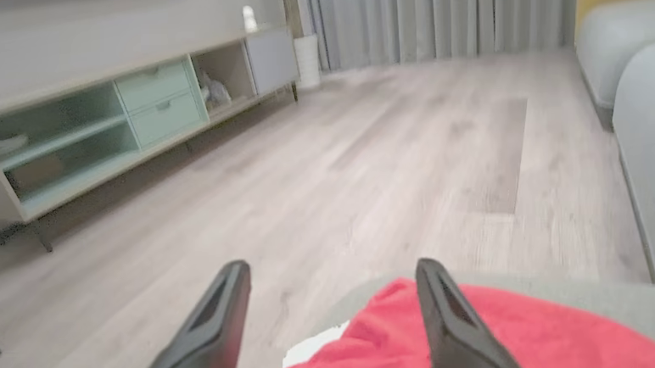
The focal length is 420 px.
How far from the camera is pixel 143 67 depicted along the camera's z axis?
1.79m

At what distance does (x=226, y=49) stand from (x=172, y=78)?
61.1 centimetres

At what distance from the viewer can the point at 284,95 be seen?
3.23 metres

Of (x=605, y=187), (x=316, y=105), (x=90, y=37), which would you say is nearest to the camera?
(x=605, y=187)

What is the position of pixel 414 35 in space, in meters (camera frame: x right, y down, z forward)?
(0.710, -1.202, 3.544)

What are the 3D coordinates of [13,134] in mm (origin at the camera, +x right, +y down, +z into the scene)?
(-1230, -195, 1645)

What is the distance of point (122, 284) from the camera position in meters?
1.18

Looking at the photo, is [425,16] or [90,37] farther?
[425,16]

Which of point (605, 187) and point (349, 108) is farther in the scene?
point (349, 108)

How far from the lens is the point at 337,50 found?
151.51 inches

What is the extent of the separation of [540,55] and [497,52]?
39.5cm

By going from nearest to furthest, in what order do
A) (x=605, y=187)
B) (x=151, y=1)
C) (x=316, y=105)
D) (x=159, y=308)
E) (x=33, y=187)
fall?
(x=159, y=308) < (x=605, y=187) < (x=33, y=187) < (x=151, y=1) < (x=316, y=105)

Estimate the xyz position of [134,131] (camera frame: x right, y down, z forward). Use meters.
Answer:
(-0.812, -0.217, 1.789)

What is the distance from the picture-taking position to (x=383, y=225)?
1232mm

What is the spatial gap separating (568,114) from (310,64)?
6.270 feet

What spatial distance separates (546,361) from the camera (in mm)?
183

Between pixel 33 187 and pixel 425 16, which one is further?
pixel 425 16

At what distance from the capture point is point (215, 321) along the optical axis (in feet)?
0.27

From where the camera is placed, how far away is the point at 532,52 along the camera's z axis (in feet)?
10.41

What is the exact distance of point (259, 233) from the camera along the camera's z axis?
1326mm

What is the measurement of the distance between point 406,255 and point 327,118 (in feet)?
4.90

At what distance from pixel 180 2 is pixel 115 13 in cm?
47.0

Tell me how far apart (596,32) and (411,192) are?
3.865 feet
